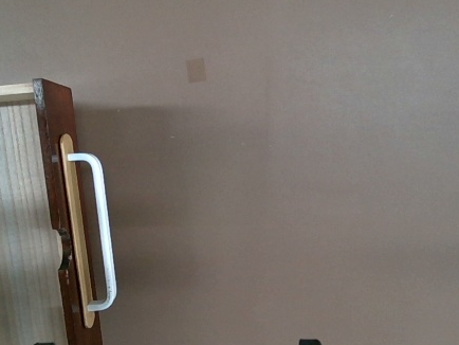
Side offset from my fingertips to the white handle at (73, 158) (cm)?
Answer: Left: 12cm
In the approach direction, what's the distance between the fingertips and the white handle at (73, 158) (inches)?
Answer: 10in
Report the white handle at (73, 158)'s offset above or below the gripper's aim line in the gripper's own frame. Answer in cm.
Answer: Up: 5cm
